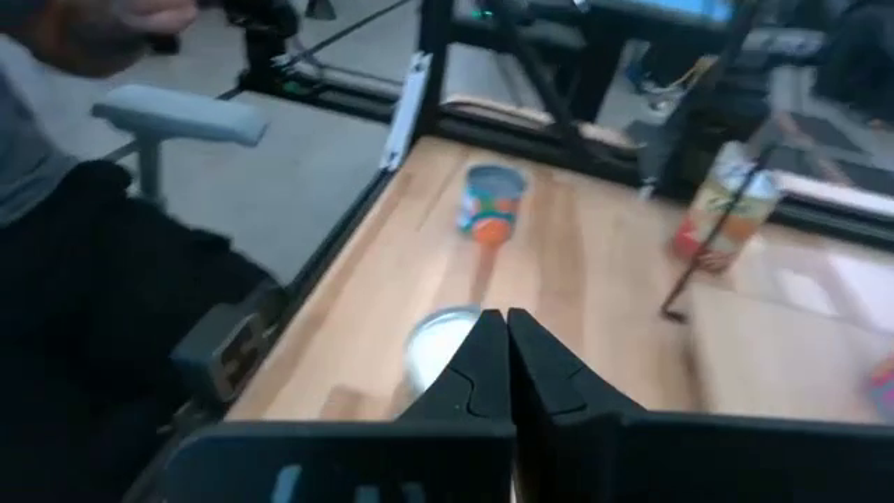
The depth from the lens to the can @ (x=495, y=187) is 44.8 centimetres.
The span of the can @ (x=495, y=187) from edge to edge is 5.5 centimetres.
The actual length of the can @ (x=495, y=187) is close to 8.2 centimetres.
